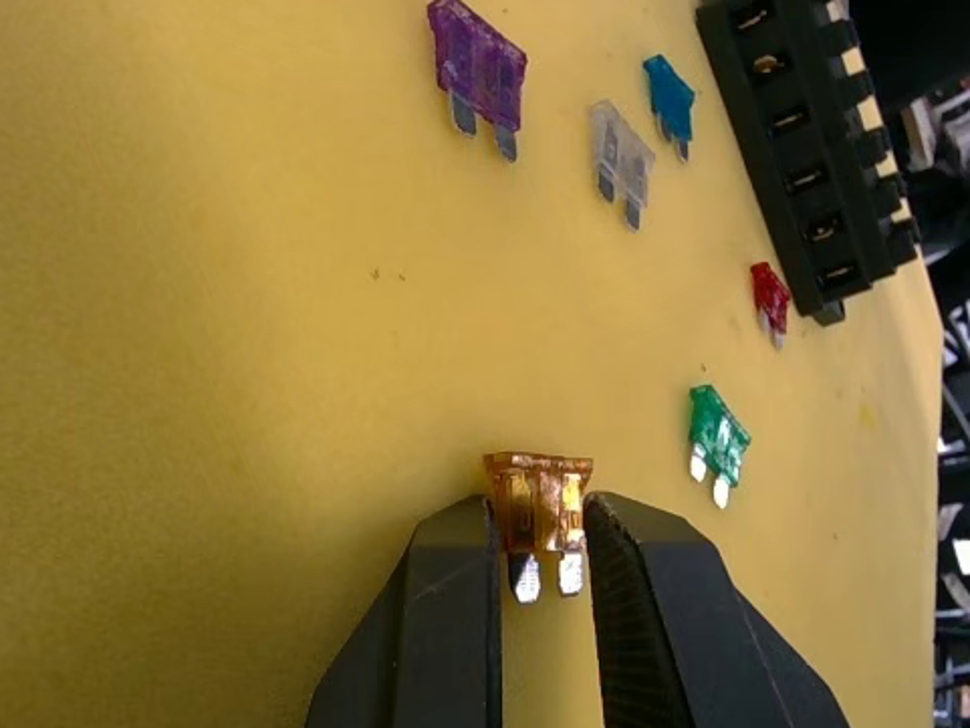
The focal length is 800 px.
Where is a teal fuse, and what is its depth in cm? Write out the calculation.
Location: (718, 440)
Endpoints: (720, 398), (720, 507)
Size in pixels = 507 - 398 = 109 px
Actual size ≈ 2.3 cm
Distance = focal length × actual size / size in pixels = 800 × 2.3 / 109 = 16.9 cm
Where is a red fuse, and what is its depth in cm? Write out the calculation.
Location: (769, 289)
Endpoints: (768, 265), (777, 348)
Size in pixels = √((777 - 768)² + (348 - 265)²) = 83 px
Actual size ≈ 2.4 cm
Distance = focal length × actual size / size in pixels = 800 × 2.4 / 83 = 23.1 cm
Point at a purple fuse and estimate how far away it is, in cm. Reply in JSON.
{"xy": [476, 61], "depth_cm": 12.6}
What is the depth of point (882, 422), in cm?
31.7
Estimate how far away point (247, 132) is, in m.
0.091
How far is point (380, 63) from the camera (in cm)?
11.3
